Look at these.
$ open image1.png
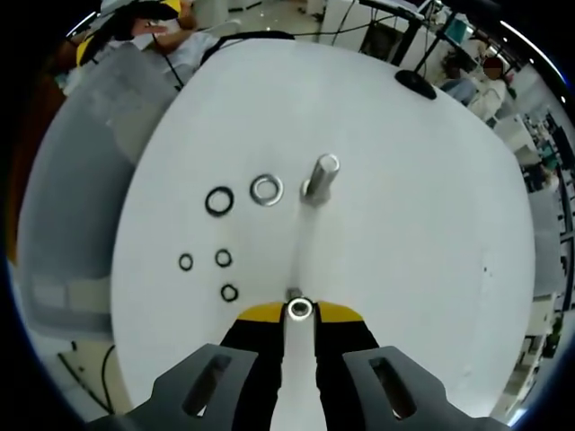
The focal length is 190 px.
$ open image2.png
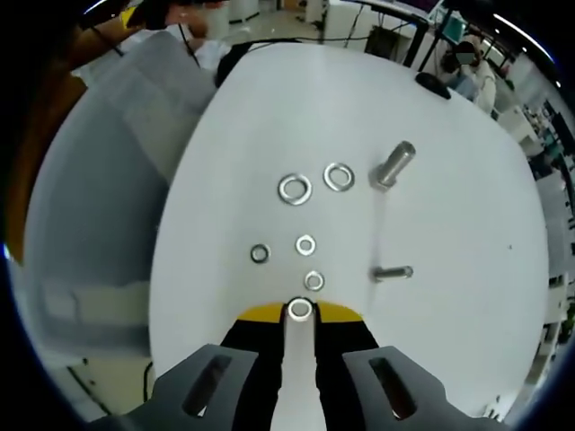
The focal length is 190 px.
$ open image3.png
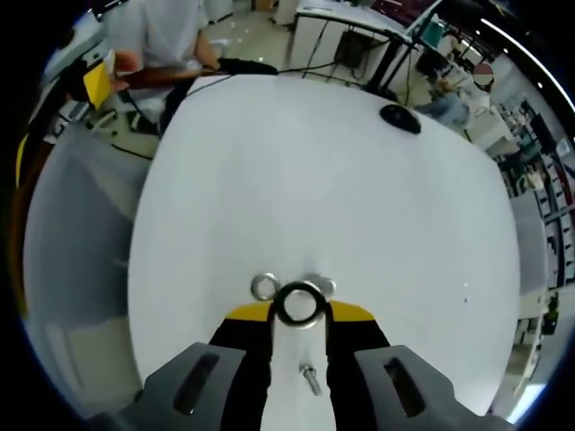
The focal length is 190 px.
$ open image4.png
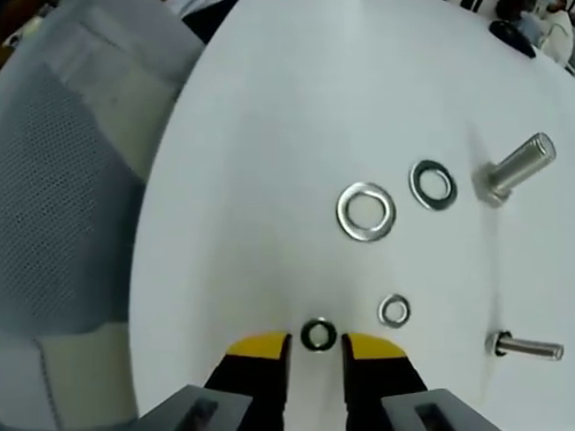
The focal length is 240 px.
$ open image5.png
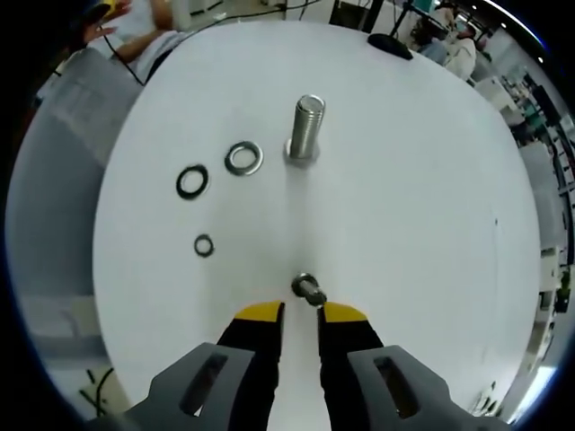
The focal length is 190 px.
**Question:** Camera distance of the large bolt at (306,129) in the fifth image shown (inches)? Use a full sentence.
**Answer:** The large bolt at (306,129) in the fifth image shown has a depth from the camera of 4.7 inches.

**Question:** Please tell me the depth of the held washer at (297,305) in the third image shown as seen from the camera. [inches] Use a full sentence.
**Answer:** Looking through the camera, the held washer at (297,305) in the third image shown is about 8.1 inches away.

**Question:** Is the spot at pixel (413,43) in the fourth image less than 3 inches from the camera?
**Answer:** nope

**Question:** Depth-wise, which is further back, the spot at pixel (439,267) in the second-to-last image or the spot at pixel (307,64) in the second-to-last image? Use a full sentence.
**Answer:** Comparing the spot at pixel (439,267) in the second-to-last image with the spot at pixel (307,64) in the second-to-last image, the object at greater depth is the spot at pixel (307,64) in the second-to-last image.

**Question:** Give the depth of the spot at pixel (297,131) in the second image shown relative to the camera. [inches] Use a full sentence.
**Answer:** Looking through the camera, the spot at pixel (297,131) in the second image shown is about 8.6 inches away.

